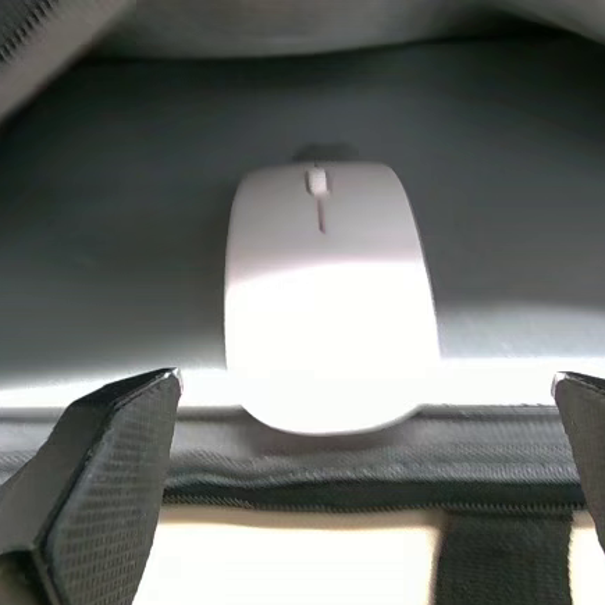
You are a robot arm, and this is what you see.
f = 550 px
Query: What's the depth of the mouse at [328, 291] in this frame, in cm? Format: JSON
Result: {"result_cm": 13.4}
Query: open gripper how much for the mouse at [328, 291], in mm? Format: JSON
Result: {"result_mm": 51}
